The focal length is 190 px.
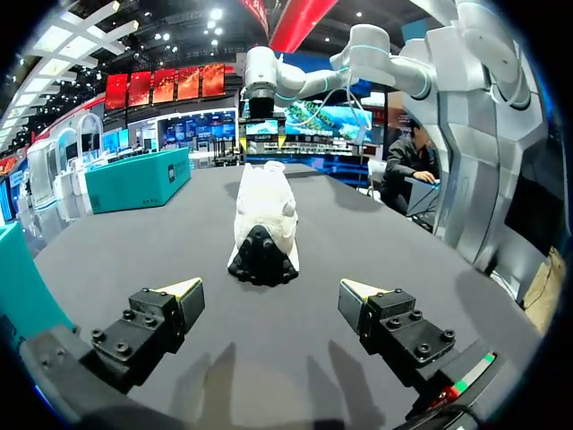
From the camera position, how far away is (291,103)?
2.073 ft

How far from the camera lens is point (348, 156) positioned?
8.754 feet

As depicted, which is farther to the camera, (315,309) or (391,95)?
(391,95)

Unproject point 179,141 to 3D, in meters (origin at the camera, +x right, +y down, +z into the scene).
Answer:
(-3.062, -2.198, 4.861)

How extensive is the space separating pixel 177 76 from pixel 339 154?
5181 millimetres

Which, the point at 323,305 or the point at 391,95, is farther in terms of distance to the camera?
the point at 391,95

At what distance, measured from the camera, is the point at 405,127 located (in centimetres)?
360.4

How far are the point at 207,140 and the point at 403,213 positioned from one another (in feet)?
17.800

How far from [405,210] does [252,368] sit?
1557 mm

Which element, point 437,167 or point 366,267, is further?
point 437,167

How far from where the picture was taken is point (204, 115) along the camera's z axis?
481.3 centimetres

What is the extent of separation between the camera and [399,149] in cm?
124.8

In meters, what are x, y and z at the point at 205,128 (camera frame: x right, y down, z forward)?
(-2.257, -2.584, 4.969)

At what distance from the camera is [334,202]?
48.7 centimetres

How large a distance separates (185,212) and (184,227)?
0.083 metres

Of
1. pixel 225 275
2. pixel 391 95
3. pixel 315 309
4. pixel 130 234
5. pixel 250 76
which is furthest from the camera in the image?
pixel 391 95

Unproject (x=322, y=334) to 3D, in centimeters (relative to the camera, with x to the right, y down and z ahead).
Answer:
(4.0, 11.3, 15.0)

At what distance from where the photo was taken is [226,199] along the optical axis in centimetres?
50.7

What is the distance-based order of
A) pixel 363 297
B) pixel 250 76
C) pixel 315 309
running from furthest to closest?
pixel 250 76
pixel 315 309
pixel 363 297

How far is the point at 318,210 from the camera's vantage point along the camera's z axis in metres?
0.441

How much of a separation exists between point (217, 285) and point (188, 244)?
11.8 cm

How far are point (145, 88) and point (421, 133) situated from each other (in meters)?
6.509

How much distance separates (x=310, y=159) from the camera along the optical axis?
8.693ft
